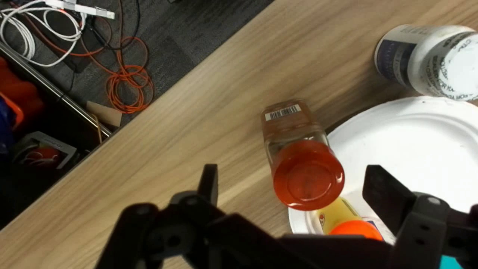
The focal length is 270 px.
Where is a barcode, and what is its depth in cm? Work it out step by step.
Position in the image: (291, 109)
Edge pixels: (265, 118), (299, 107)
Size in the image = sqrt((299 - 265)^2 + (118 - 107)^2) = 36 px
Real size ≈ 2.9 cm
Distance from the camera = focal length * real size / size in the image = 270 * 2.9 / 36 = 21.8 cm
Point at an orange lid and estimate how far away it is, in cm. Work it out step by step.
Position in the image: (307, 170)
Edge pixels: (304, 140), (312, 210)
Size in the image = sqrt((312 - 304)^2 + (210 - 140)^2) = 70 px
Real size ≈ 4.5 cm
Distance from the camera = focal length * real size / size in the image = 270 * 4.5 / 70 = 17.4 cm
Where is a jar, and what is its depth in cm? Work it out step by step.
Position in the image: (425, 54)
Edge pixels: (426, 94), (427, 26)
Size in the image = sqrt((427 - 426)^2 + (94 - 26)^2) = 68 px
Real size ≈ 4.7 cm
Distance from the camera = focal length * real size / size in the image = 270 * 4.7 / 68 = 18.7 cm
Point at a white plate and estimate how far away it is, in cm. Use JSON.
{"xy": [412, 135], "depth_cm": 25.8}
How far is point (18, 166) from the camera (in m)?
1.094
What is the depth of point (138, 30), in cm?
124.3
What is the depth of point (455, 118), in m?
0.240
